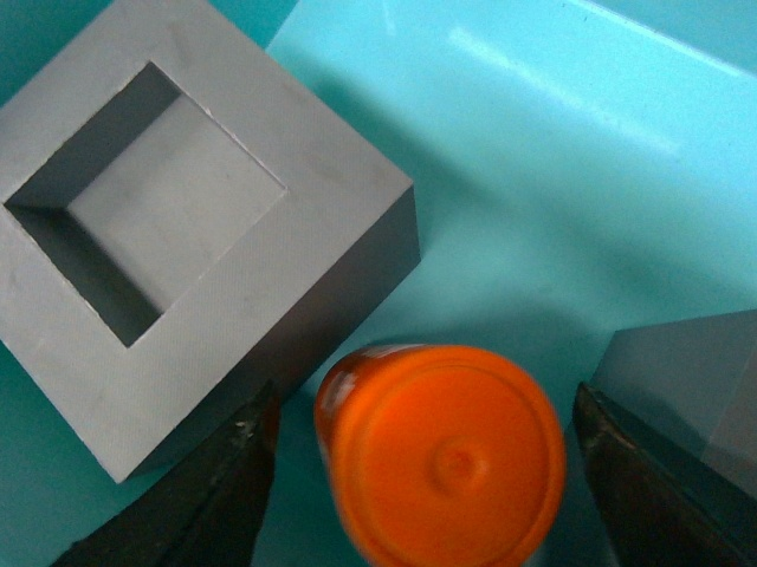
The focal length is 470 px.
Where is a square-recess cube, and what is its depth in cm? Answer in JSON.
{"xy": [204, 229], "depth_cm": 11.8}
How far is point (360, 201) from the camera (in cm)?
10.2
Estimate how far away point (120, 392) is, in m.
0.100
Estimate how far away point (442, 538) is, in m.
0.076
